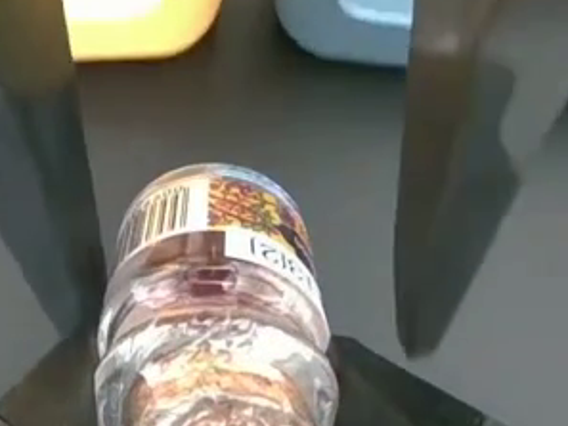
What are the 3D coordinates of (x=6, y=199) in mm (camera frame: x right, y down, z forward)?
(-43, -2, 90)

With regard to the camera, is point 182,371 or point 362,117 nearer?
point 182,371

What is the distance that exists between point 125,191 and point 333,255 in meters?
0.09

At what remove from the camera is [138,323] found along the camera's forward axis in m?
0.09

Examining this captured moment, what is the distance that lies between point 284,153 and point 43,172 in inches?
7.42

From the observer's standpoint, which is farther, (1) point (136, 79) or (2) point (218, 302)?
(1) point (136, 79)

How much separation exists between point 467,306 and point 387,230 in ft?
0.14

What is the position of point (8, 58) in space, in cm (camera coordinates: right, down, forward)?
(-3.8, -2.2, 8.2)

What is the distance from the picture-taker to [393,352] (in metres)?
0.25

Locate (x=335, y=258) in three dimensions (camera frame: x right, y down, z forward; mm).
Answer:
(20, 19, 262)

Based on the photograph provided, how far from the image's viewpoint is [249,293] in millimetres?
89

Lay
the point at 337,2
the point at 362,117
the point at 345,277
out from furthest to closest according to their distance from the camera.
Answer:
the point at 362,117
the point at 345,277
the point at 337,2

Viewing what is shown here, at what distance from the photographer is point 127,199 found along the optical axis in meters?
0.26

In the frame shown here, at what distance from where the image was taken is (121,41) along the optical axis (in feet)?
0.82

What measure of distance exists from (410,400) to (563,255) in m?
0.21

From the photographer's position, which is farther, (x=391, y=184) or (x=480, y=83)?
(x=391, y=184)

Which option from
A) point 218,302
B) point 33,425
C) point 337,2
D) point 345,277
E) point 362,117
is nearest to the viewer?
point 33,425

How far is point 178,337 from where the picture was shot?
0.08 meters

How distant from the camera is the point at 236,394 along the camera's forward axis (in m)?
0.08

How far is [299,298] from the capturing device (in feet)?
0.31

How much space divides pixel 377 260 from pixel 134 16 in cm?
13.6

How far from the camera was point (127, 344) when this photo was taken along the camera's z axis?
0.09m
